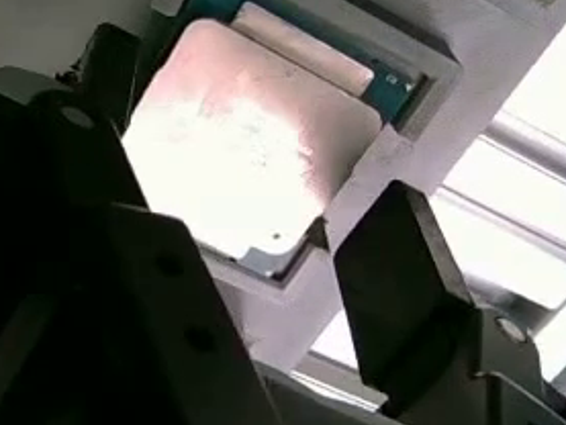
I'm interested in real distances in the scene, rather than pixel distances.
How far would I have to move to get from point <466, 307> to point <423, 115> in a straight line?
Approximately 4.4 centimetres.

How far apart are point <342, 133> and point <193, 142> in real space, point to point?
Approximately 2.9 centimetres.

For this image, determine the depth of point <229, 262>.
Approximately 17.5 centimetres.

